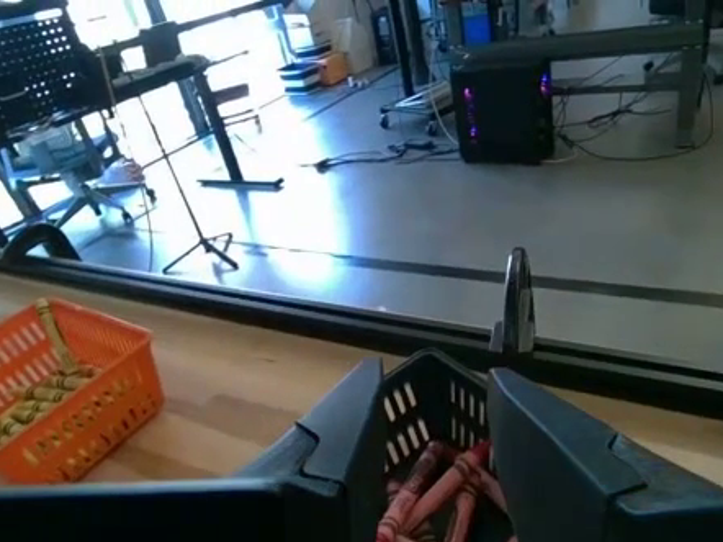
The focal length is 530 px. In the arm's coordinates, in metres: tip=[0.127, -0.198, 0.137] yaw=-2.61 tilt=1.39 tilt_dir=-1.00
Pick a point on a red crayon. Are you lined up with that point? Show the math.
Red crayon: at (395, 516)
Going straight down, the gripper lands: below the image
Gap right in the image ≈ -0.035 m
Gap up in the image ≈ 0.061 m
Image right, in the arm's axes = (cos(yaw), sin(yaw)) = (cos(-2.61), sin(-2.61)) = (-0.862, -0.507)
Image up, in the arm's axes = (-sin(yaw), cos(yaw)) = (0.507, -0.862)
Move = gap right * image right + gap up * image up = -0.035 * (-0.862, -0.507) + 0.061 * (0.507, -0.862) = (0.061, -0.035) m
Target = tip + move = (0.127, -0.198) + (0.061, -0.035) = (0.188, -0.233) m
Distance to move = sqrt(0.061^2 + (-0.035)^2) = 0.070 m
Lined up (within 0.02 m)? 0.070 >= 0.02, so no
